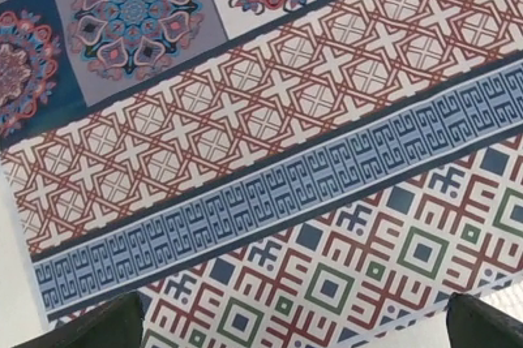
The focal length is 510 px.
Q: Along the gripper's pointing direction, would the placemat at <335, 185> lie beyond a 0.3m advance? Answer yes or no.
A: no
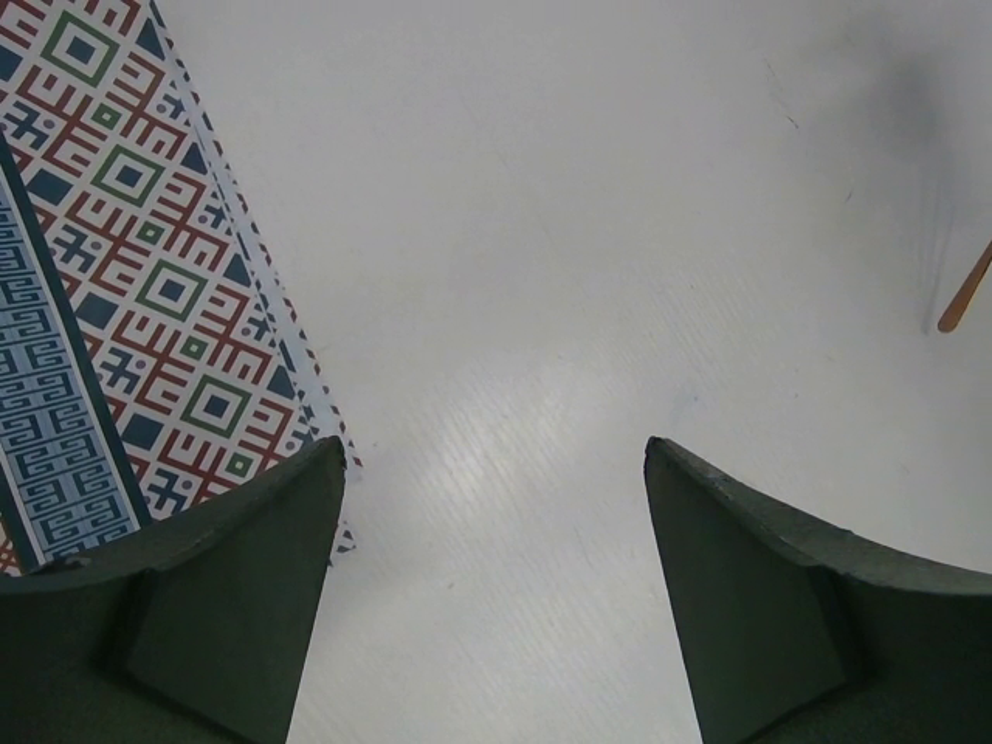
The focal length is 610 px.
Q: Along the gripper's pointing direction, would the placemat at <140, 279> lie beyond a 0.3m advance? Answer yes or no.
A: no
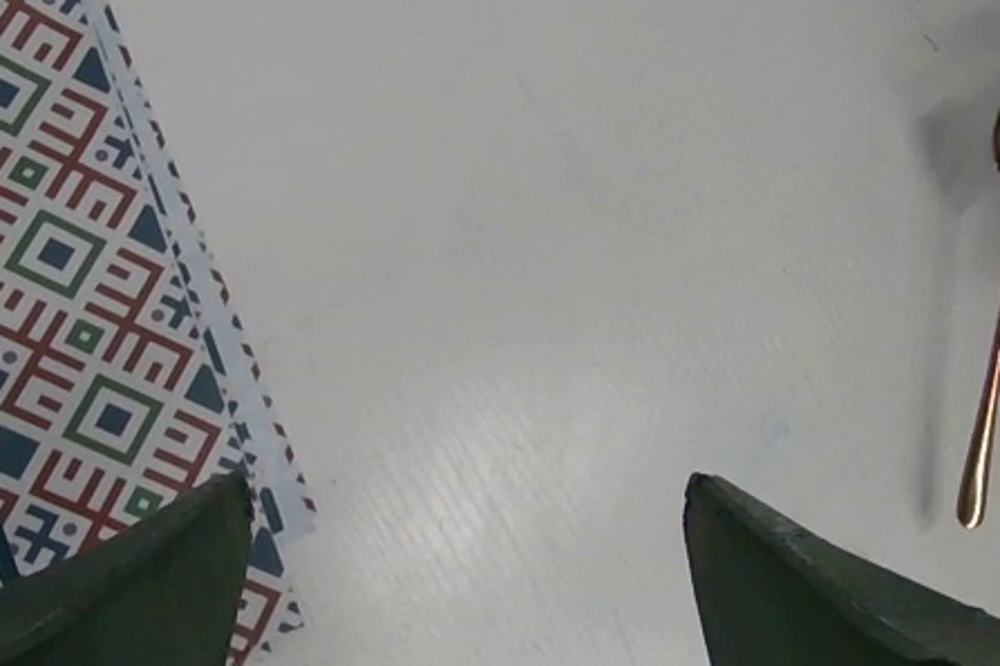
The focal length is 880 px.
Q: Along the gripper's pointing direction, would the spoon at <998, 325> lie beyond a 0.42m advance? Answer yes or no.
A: no
